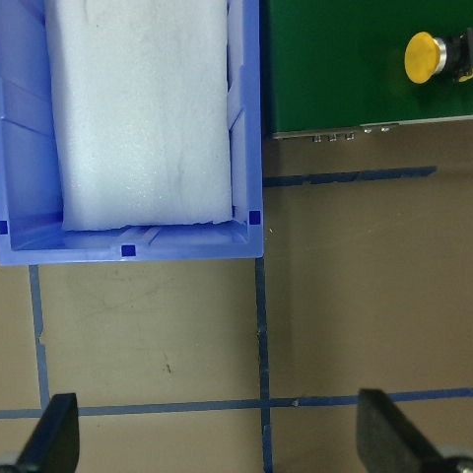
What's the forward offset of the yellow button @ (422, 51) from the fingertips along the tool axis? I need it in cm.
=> 22.8
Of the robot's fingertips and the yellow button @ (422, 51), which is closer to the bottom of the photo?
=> the robot's fingertips
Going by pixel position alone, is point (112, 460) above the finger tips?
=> no
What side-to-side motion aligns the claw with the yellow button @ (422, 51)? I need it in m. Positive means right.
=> 0.186
